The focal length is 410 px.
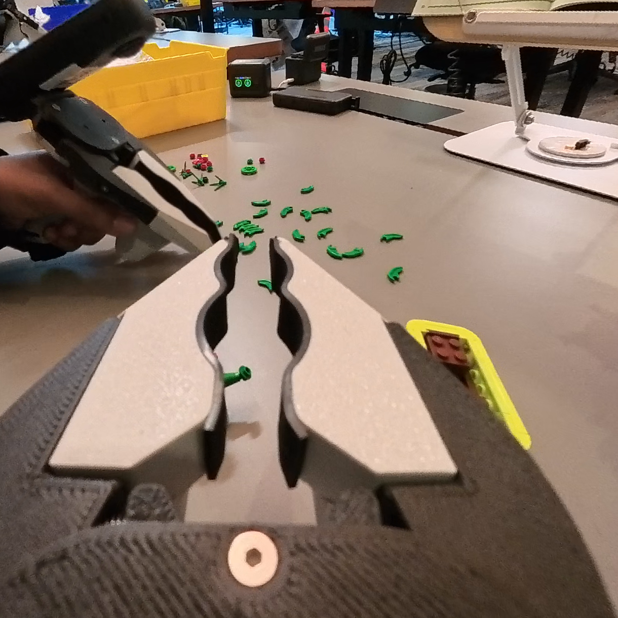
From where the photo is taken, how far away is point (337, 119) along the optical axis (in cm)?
62.2

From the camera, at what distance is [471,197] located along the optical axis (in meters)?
0.410

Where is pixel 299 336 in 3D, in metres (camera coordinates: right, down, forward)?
(-0.003, 0.006, 0.100)

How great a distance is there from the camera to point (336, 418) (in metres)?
0.075

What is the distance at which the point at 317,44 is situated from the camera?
2.541ft

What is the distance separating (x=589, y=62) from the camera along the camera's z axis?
5.657ft

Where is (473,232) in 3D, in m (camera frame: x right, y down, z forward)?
(0.133, -0.067, 0.359)

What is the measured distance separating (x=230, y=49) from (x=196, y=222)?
0.778m

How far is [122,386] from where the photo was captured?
0.075m

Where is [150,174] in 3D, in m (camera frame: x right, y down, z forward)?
(-0.122, -0.103, 0.288)

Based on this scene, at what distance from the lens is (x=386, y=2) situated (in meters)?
0.468

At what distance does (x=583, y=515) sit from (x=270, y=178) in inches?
14.93

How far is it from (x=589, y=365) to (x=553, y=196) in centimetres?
22.4

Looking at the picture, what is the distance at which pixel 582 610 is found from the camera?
57 millimetres

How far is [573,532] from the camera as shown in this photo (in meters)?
0.065
